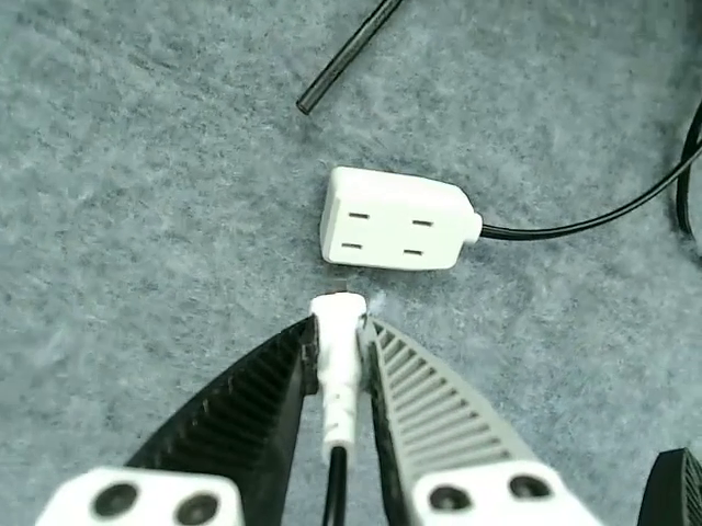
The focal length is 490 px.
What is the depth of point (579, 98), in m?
0.198
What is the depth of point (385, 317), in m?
0.198
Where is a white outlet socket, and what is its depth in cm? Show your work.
Position in the image: (397, 219)
Edge pixels: (322, 212), (479, 233)
Size in pixels = √((479 - 322)² + (233 - 212)²) = 158 px
Physical size ≈ 5.7 cm
Depth = focal length × physical size / size in pixels = 490 × 5.7 / 158 = 17.7 cm
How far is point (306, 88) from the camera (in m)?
0.176
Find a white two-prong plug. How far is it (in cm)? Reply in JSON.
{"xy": [336, 352], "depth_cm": 12.9}
